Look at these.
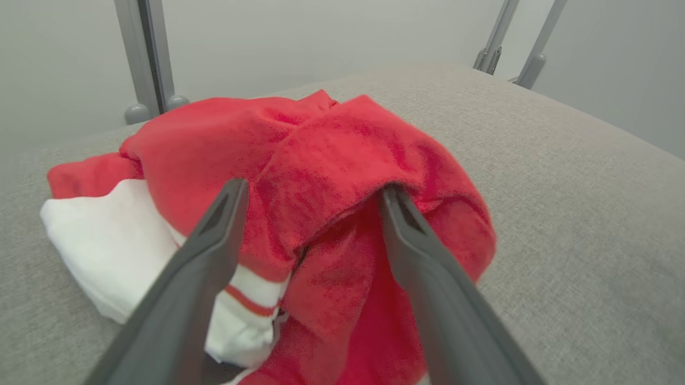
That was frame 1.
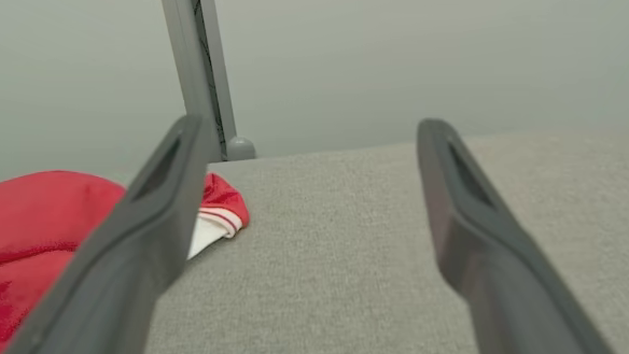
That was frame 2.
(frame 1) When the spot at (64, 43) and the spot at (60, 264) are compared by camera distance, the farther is the spot at (64, 43).
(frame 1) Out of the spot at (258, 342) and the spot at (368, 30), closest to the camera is the spot at (258, 342).
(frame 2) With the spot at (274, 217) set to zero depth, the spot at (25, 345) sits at -12.0 inches.
